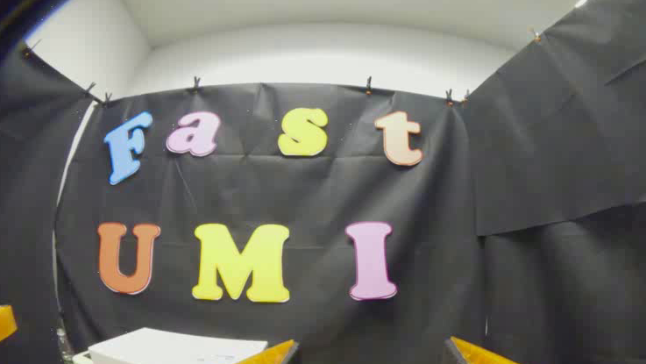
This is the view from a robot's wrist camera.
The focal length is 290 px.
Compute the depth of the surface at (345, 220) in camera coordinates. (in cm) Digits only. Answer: 100.0
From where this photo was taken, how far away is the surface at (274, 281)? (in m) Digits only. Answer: 0.908
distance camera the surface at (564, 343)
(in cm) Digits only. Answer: 40.6
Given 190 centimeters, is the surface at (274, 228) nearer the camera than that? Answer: yes
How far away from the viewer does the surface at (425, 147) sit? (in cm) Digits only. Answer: 112.3
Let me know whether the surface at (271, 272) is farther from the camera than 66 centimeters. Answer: yes
